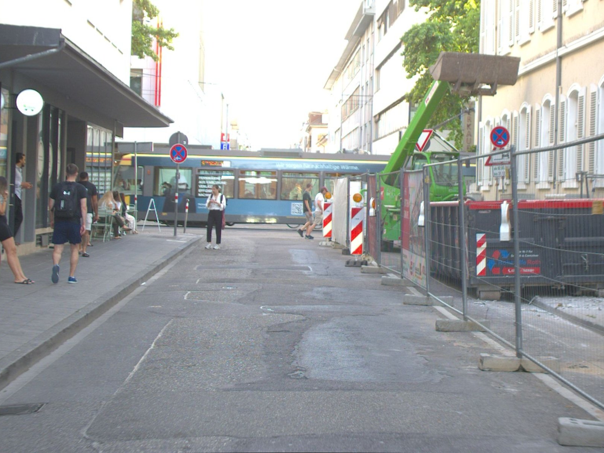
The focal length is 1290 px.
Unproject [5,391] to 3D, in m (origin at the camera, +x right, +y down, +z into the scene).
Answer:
(-2.38, 1.32, 10.35)

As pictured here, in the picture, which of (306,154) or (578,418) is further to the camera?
(306,154)

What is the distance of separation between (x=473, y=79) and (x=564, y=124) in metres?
3.42

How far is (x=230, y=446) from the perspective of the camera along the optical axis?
8056 millimetres

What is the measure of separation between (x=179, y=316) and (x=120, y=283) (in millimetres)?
4028

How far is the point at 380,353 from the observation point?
12.6 m

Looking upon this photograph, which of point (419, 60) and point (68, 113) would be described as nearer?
point (68, 113)

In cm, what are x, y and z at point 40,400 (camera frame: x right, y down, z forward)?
(-202, 134, 998)

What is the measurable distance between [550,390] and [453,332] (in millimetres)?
4480

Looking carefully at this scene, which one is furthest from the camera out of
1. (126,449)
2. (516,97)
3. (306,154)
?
(306,154)

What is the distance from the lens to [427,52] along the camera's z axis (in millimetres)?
59644

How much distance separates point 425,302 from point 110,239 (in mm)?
16224

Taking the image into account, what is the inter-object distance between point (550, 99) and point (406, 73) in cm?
3873

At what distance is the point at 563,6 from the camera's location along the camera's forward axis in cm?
3231

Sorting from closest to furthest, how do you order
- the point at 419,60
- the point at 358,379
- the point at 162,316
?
the point at 358,379
the point at 162,316
the point at 419,60

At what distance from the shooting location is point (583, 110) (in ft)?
96.8

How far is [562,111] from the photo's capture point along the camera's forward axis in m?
32.3

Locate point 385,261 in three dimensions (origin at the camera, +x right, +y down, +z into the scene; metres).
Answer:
(1.88, 0.79, 29.04)

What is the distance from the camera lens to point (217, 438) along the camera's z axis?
830 cm

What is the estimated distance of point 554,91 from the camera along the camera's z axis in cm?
3250

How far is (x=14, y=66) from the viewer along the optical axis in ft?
65.5

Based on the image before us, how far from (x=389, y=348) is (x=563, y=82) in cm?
1985

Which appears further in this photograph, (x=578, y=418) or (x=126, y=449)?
(x=578, y=418)
